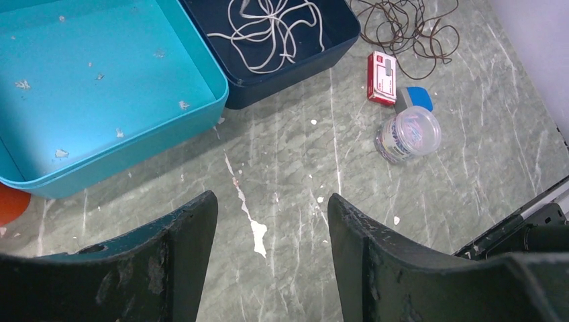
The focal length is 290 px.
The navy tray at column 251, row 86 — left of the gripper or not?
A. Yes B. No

A

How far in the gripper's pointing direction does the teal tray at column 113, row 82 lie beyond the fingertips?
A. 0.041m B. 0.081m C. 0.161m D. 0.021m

C

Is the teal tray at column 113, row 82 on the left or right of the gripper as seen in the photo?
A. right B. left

B

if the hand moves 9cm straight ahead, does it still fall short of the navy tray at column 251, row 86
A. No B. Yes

B

